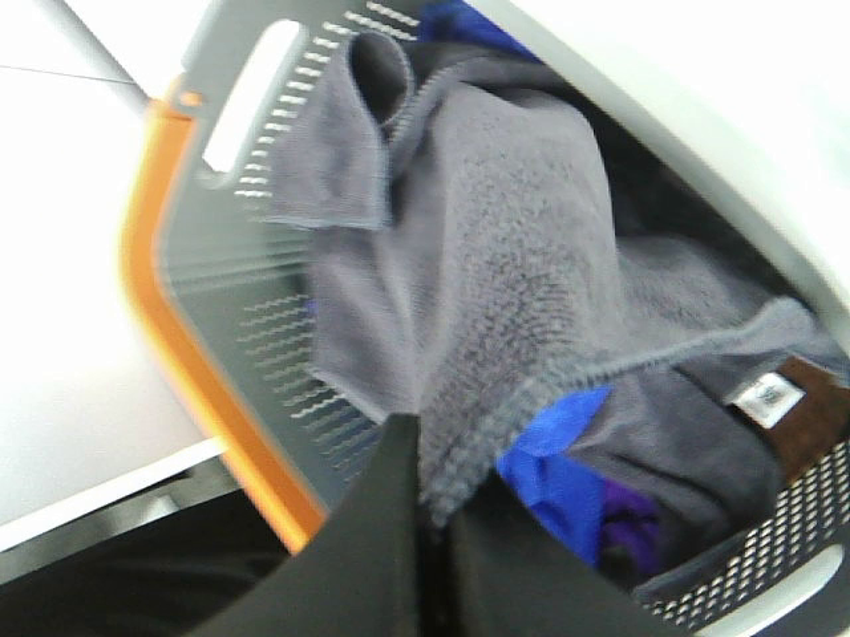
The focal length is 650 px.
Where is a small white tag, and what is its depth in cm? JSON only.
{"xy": [768, 398], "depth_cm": 35.0}
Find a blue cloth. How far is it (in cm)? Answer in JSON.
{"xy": [559, 490], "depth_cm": 43.0}
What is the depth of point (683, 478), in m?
0.375
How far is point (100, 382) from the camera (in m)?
0.413
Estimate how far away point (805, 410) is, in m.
0.346
